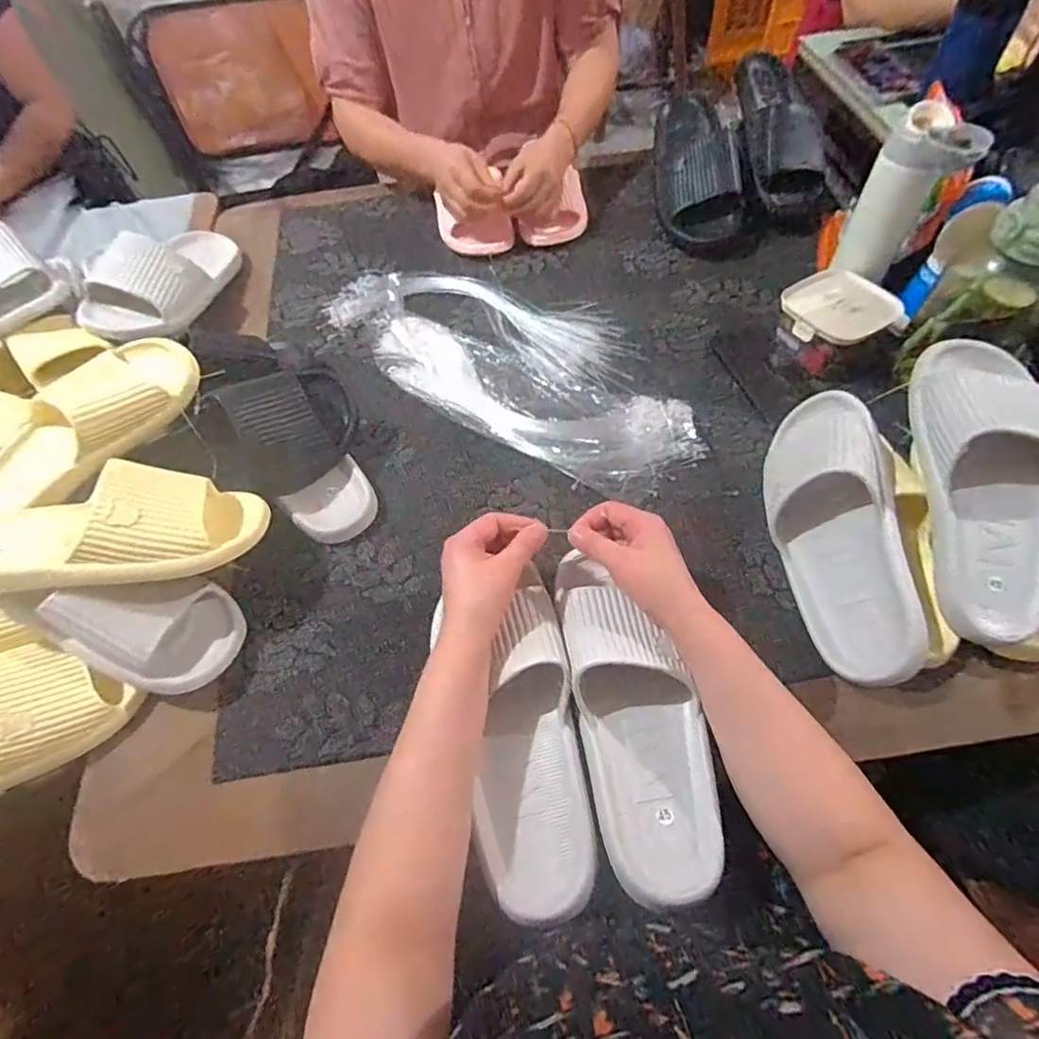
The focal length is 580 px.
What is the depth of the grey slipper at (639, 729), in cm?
47.6
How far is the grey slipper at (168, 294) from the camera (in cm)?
77.2
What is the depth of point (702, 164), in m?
0.786
